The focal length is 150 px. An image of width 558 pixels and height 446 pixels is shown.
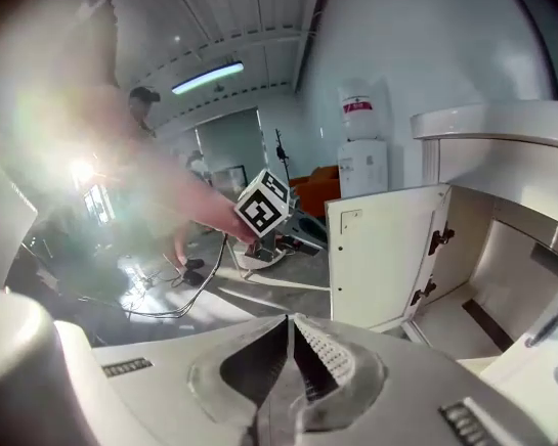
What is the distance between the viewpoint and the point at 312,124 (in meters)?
2.613

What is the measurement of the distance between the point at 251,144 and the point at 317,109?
188.2cm

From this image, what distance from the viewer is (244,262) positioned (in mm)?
1154

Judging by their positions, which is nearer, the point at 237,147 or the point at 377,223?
the point at 377,223

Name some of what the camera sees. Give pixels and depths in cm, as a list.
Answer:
- open door (386, 254): 26.5 cm

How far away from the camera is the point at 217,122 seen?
11.272ft

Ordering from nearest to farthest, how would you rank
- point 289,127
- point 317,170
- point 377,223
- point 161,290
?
point 377,223 < point 161,290 < point 317,170 < point 289,127

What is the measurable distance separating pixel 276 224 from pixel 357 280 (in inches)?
8.26

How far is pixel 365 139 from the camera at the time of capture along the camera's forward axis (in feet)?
3.148

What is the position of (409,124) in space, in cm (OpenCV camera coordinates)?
(75.2, -61.7, 66.9)

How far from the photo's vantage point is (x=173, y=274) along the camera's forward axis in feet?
4.720

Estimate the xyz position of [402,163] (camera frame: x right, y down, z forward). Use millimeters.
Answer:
(798, -416, 813)

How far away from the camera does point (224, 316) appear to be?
81.9 centimetres

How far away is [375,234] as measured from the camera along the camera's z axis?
0.249 metres

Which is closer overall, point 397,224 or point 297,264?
point 397,224

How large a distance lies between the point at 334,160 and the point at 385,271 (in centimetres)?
207.5

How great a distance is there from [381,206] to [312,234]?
130 mm

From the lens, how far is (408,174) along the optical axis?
0.791 meters
